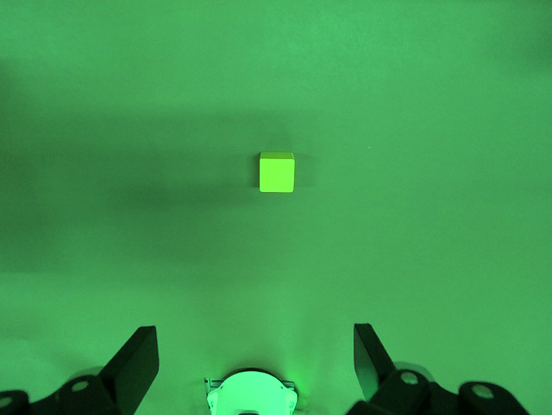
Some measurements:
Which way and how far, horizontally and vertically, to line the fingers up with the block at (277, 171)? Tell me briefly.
The move is 1.3 cm right and 7.6 cm up.
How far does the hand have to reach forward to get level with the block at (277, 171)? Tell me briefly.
I'd say 32.5 cm.
